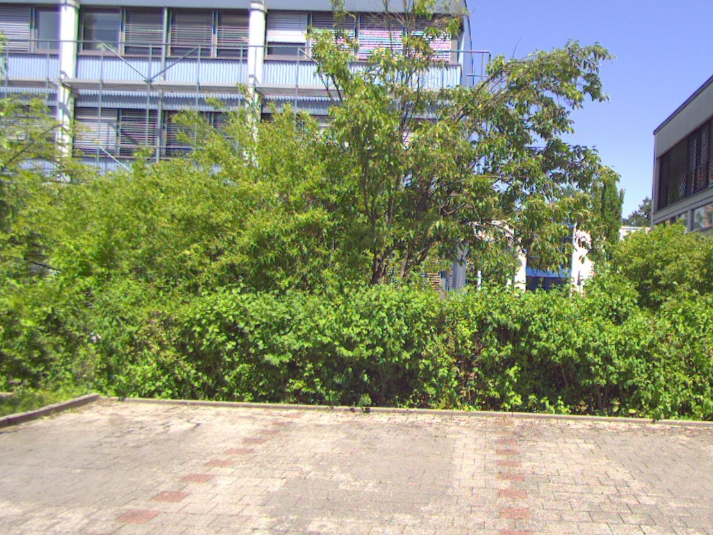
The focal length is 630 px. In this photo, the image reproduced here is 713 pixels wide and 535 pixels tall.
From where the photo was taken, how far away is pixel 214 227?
9.16 metres

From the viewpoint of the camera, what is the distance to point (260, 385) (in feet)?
26.6

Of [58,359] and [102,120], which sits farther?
[102,120]

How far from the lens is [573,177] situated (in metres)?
10.9

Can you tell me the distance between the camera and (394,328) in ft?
24.5

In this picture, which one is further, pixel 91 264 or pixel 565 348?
pixel 91 264

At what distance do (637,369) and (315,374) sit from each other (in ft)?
12.9

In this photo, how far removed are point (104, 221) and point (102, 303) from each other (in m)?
2.64

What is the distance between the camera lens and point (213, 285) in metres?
8.80

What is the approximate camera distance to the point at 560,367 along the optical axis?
288 inches

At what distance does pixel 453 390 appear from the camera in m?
7.75

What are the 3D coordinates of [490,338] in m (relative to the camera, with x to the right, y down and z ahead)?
(1.64, 0.83, 7.55)

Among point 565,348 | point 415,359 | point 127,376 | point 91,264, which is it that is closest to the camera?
point 565,348

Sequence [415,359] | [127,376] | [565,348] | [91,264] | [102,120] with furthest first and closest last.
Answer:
1. [102,120]
2. [91,264]
3. [127,376]
4. [415,359]
5. [565,348]

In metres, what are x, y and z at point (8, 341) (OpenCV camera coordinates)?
(-4.30, 0.90, 8.58)

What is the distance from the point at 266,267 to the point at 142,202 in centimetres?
271

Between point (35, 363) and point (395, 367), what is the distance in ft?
15.3

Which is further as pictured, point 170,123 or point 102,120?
point 102,120

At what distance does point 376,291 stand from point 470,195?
309cm

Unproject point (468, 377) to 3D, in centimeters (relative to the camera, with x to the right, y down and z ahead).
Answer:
(140, 132, 775)

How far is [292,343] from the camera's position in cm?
783

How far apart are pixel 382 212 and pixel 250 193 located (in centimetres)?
228

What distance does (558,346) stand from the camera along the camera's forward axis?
7004 mm
